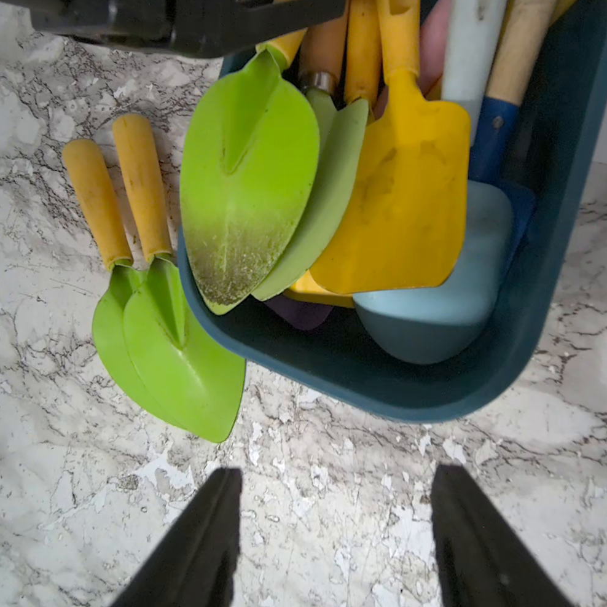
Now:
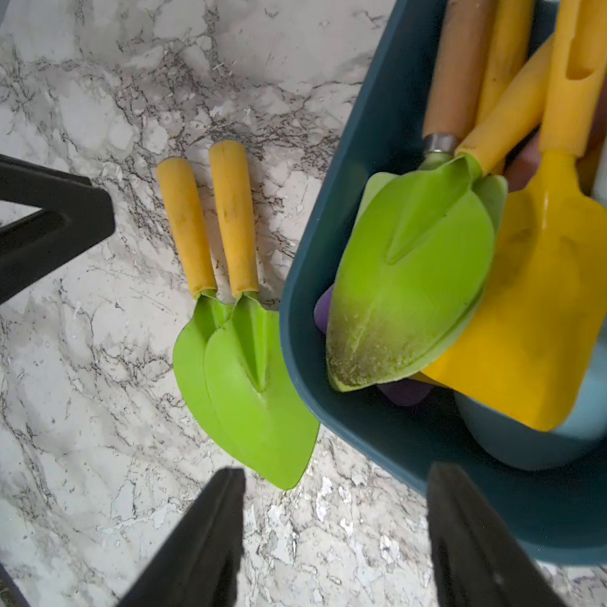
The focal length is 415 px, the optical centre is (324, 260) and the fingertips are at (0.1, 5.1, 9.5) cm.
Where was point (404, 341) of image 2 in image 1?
[267, 239]
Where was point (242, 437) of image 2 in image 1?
[170, 399]
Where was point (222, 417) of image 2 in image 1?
[147, 381]
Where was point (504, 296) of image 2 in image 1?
[385, 201]
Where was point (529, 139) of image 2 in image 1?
[384, 66]
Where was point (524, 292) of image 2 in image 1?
[400, 194]
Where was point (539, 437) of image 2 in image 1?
[431, 329]
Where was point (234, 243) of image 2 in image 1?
[142, 208]
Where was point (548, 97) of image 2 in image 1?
[381, 30]
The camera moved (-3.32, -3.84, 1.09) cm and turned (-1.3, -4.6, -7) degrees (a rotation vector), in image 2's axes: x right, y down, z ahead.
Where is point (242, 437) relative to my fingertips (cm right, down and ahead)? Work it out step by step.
In image 1: (170, 399)
Lens distortion: small
With the camera's turn undone = (170, 399) rotated by (1.3, 4.6, 7) degrees = (193, 368)
Parallax in y = 368 − 437 = -69 px
Pixels from centre = 368 − 260 = 108 px
Depth = (focal length × move down − pixels from centre × move ahead) / parallax = (415 × (-3.84) − 108 × 1.09) / (-69) = (-1593.6 − 117.72) / (-69) = -1711.32 / (-69) = 24.8 cm
Right of the camera ≈ -4.9 cm
Down from the camera ≈ 9.9 cm
From the fingertips = (right, down, depth) − fingertips = (-4.9, 9.9, 24.8) − (0.1, 5.1, 9.5) = (-5.0, 4.8, 15.3) cm
Between the fingers? no
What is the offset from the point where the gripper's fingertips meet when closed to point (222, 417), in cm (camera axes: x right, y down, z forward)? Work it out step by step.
In image 1: (147, 381)
Lens distortion: small
With the camera's turn undone = (147, 381) rotated by (1.3, 4.6, 7) degrees = (174, 348)
Parallax in y = 348 − 417 = -69 px
Pixels from centre = 348 − 260 = 88 px
Depth = (focal length × move down − pixels from centre × move ahead) / parallax = (415 × (-3.84) − 88 × 1.09) / (-69) = (-1593.6 − 95.92) / (-69) = -1689.52 / (-69) = 24.5 cm
Right of the camera ≈ -6.1 cm
Down from the camera ≈ 8.7 cm
From the fingertips = (right, down, depth) − fingertips = (-6.1, 8.7, 24.5) − (0.1, 5.1, 9.5) = (-6.2, 3.6, 15.0) cm
Between the fingers? no
